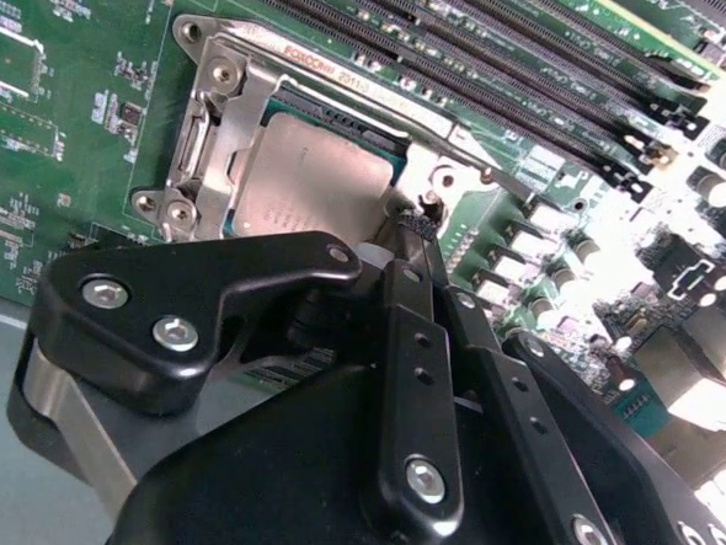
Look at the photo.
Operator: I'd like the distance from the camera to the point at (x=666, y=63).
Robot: 12.4 centimeters
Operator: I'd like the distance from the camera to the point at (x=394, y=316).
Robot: 9.7 centimeters
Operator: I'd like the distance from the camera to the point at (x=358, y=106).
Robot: 13.8 centimeters
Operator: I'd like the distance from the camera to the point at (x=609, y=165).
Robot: 14.2 centimeters
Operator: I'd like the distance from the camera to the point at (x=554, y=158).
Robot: 14.6 centimeters
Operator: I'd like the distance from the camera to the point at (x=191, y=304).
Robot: 7.8 centimeters
